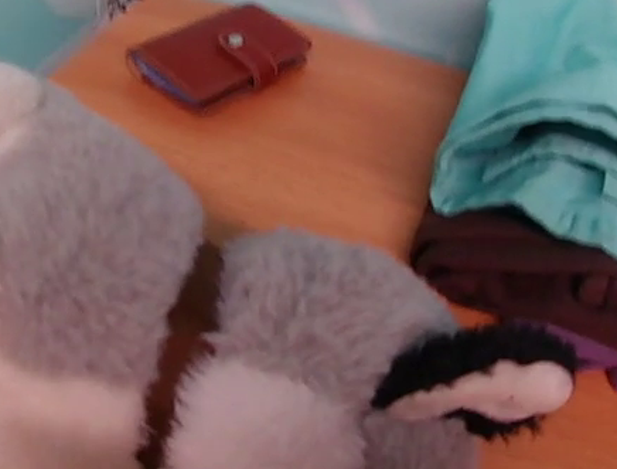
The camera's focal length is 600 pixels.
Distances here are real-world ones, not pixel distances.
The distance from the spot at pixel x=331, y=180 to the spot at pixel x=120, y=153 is 173 mm.
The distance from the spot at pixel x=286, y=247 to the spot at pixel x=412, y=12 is 375 mm.
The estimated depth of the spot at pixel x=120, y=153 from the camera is 170 mm.
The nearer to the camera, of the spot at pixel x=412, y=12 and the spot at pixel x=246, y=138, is the spot at pixel x=246, y=138.
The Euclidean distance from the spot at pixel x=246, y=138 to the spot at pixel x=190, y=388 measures 225 mm.
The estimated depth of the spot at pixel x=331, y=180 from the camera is 328 mm.
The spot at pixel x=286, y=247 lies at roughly 164 mm from the camera.
